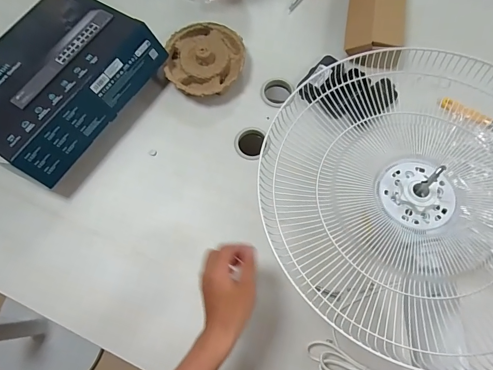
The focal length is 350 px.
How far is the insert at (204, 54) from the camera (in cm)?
70.8
